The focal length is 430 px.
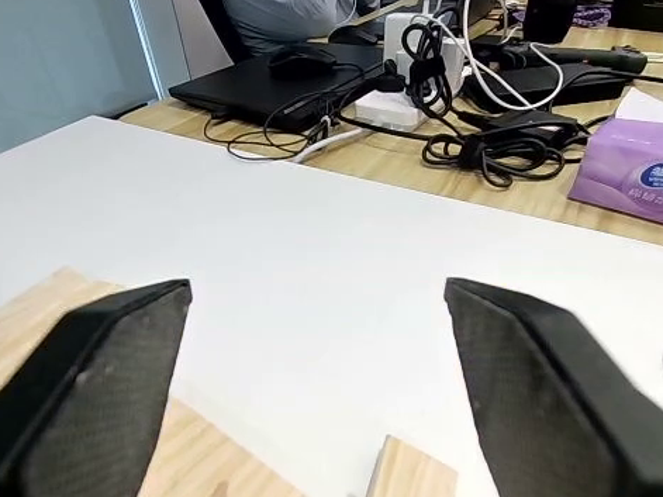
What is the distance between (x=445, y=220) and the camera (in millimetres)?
360

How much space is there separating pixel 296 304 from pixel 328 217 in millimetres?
104

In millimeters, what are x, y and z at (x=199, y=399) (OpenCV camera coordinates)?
(-75, 85, 236)

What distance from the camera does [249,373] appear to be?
0.814ft

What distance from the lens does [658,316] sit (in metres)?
0.27

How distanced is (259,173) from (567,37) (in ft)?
2.39

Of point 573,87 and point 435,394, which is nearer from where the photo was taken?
point 435,394

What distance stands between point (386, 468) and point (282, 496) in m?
0.04

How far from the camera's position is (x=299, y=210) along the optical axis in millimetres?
380

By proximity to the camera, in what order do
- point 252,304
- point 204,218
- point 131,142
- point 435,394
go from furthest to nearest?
point 131,142, point 204,218, point 252,304, point 435,394

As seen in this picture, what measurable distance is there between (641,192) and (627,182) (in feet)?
0.04

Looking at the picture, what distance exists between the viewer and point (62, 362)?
2.36 inches

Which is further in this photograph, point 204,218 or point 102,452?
point 204,218

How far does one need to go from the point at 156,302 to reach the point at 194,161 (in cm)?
41.7

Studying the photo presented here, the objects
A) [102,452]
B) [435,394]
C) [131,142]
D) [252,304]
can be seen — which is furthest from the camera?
[131,142]

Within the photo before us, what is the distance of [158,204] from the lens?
15.69 inches

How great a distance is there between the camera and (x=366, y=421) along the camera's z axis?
222 millimetres

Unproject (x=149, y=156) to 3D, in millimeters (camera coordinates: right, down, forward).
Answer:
(-205, -103, 479)

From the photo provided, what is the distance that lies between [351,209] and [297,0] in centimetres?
79.1

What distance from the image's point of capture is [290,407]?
0.23m

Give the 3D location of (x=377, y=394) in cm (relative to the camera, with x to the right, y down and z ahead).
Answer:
(2.6, 8.1, 23.5)

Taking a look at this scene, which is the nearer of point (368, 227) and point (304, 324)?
point (304, 324)

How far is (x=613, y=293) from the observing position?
0.941ft
